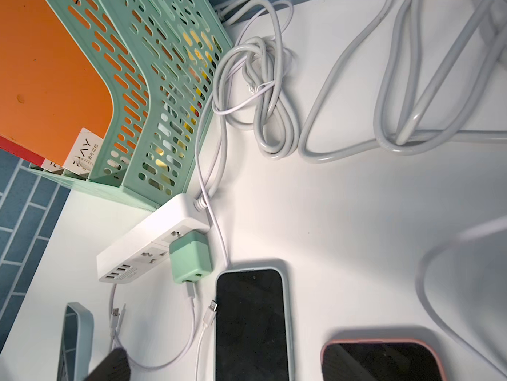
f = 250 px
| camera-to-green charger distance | 0.258m. |
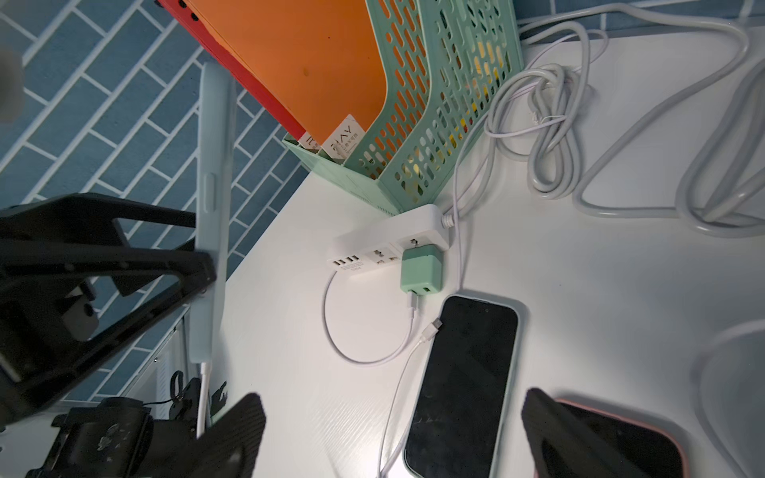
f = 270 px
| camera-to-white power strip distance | 0.315m. |
